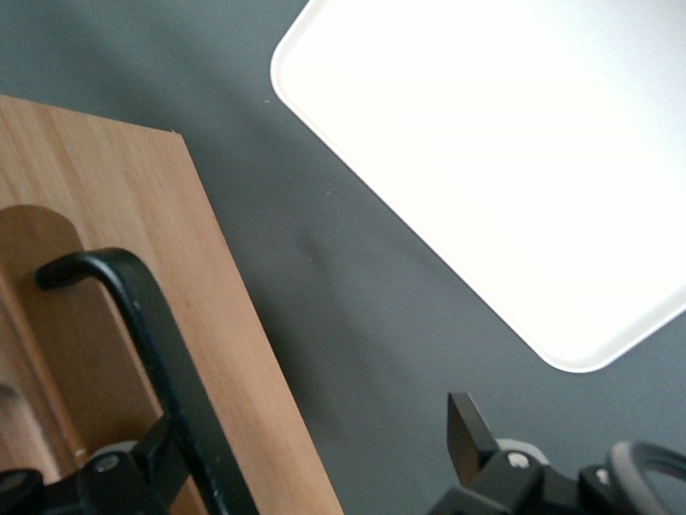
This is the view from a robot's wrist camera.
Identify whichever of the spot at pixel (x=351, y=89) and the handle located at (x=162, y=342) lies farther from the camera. the spot at pixel (x=351, y=89)
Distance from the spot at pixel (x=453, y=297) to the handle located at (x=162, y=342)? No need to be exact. 29 centimetres
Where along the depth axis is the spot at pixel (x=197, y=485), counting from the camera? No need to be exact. 11 centimetres
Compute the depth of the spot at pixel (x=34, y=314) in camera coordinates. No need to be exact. 13 centimetres
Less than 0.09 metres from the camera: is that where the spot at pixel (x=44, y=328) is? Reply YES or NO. NO
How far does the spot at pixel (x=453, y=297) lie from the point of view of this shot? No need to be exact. 37 centimetres
